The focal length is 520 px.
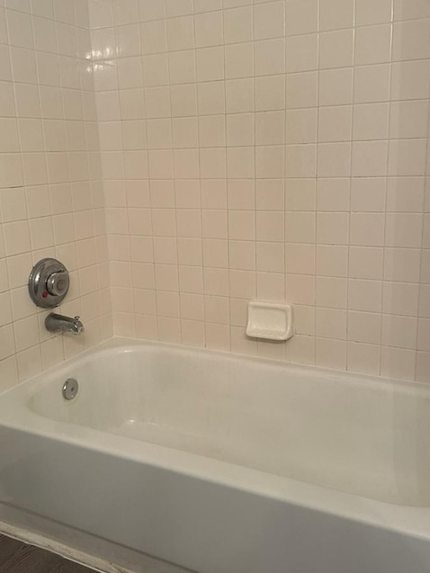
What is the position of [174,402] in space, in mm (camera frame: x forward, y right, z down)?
(2236, -172, 498)

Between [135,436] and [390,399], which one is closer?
[390,399]

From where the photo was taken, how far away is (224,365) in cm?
213

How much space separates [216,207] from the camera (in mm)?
2064

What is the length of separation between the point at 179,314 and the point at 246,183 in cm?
66

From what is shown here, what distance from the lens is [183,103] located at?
2.02m

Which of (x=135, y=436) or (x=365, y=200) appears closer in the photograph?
(x=365, y=200)

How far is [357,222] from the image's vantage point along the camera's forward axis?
1833 mm

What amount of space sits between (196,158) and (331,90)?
0.58 meters

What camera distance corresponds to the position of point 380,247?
1.82 m

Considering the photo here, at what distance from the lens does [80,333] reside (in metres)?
2.17

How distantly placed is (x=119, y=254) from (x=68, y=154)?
498mm

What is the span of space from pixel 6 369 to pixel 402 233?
150cm

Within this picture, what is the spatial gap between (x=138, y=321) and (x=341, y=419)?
99 centimetres

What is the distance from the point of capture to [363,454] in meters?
1.91

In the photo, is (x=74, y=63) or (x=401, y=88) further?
(x=74, y=63)

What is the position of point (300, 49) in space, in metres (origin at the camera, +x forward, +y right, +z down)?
(1.78, 0.30, -0.83)

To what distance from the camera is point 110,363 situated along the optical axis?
2.24 m

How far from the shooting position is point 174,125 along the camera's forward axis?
206cm

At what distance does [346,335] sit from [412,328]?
0.77 ft

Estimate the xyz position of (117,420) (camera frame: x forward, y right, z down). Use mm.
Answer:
(2236, -420, 575)
